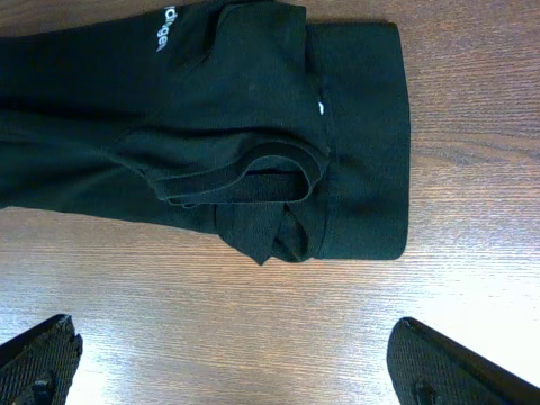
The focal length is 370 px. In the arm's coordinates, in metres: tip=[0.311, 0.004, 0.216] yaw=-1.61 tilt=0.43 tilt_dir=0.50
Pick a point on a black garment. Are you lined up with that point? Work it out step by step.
Black garment: at (222, 129)
Going straight down, the gripper lands at: (291, 230)
Offset right in the image: about -0.052 m
Offset up in the image: about 0.077 m
Image right, in the arm's axes = (cos(yaw), sin(yaw)) = (cos(-1.61), sin(-1.61)) = (-0.039, -0.999)
Image up, in the arm's axes = (-sin(yaw), cos(yaw)) = (0.999, -0.039)
Move = offset right * image right + offset up * image up = -0.052 * (-0.039, -0.999) + 0.077 * (0.999, -0.039) = (0.079, 0.049) m
Target = tip + move = (0.311, 0.004) + (0.079, 0.049) = (0.390, 0.053) m
Length of the move = sqrt(0.079^2 + 0.049^2) = 0.093 m
Lined up (within 0.02 m)? 0.093 >= 0.02, so no
